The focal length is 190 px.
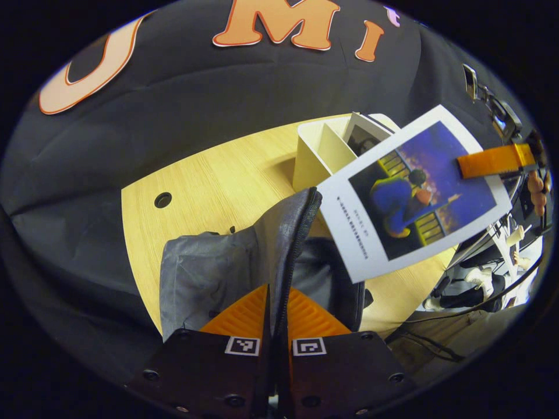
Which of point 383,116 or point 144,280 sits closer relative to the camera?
point 144,280

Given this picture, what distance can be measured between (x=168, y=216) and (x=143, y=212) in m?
0.094

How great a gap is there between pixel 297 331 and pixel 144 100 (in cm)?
54.0

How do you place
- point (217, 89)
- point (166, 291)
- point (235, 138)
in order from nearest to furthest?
point (166, 291) → point (217, 89) → point (235, 138)

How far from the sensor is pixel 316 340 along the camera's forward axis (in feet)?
0.205

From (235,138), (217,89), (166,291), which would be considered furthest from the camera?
(235,138)

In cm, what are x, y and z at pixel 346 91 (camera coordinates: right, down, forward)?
(27.9, -55.0, 57.9)

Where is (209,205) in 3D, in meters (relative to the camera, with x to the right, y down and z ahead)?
(-0.179, -0.012, 0.452)

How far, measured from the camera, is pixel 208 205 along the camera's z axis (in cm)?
45.3

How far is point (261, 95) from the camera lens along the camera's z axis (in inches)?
18.68

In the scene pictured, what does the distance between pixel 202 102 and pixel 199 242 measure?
1.353 ft

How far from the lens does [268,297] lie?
11.4 centimetres

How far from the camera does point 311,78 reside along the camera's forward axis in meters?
0.485

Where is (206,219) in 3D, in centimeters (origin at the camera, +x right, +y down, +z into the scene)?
(-17.8, 2.8, 42.9)

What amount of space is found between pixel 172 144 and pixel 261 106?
310 millimetres

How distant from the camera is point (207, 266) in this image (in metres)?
0.330

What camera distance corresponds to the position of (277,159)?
0.566 meters

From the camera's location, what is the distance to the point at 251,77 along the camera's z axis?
0.393 m

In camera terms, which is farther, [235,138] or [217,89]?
[235,138]

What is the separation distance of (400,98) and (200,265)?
134.1cm

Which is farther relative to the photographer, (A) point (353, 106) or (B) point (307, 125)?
(A) point (353, 106)

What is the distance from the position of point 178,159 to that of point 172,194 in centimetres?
15.4

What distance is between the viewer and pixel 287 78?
1.467 ft
